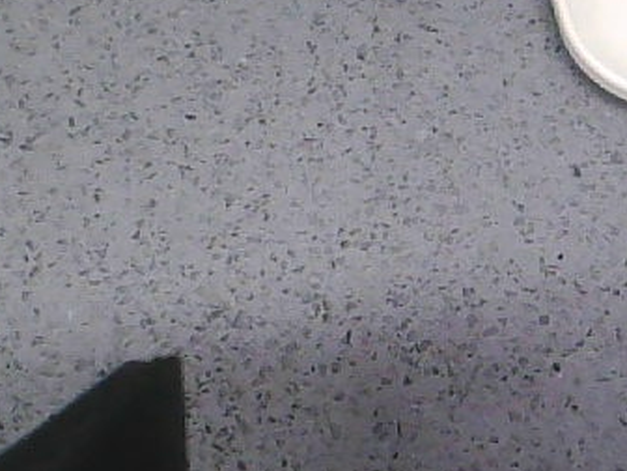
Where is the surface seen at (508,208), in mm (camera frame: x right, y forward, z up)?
(56, 260, 8)

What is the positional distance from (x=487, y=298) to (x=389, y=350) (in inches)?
1.23

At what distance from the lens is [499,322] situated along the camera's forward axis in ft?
0.813

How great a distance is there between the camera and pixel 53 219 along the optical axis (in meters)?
0.263

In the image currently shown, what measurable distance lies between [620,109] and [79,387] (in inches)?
6.80

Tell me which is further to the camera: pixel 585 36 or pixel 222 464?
pixel 585 36

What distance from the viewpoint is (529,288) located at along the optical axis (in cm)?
25.1

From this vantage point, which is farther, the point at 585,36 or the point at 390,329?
the point at 585,36

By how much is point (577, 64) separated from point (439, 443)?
0.408ft

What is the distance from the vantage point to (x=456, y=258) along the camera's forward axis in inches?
10.03

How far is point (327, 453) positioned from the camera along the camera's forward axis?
237 mm

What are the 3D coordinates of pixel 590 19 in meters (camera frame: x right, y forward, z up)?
(0.087, 0.280, 0.068)

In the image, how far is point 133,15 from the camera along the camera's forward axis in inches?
11.31

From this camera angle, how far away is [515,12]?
0.933 feet

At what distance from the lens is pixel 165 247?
0.259 metres

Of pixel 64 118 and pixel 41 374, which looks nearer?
pixel 41 374

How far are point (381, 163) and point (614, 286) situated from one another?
0.248ft

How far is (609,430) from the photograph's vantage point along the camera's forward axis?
0.236 metres

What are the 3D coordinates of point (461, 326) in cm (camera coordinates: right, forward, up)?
(4.0, 24.8, -2.5)

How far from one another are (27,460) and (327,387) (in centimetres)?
15.8

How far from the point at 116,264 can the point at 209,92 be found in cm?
5.8
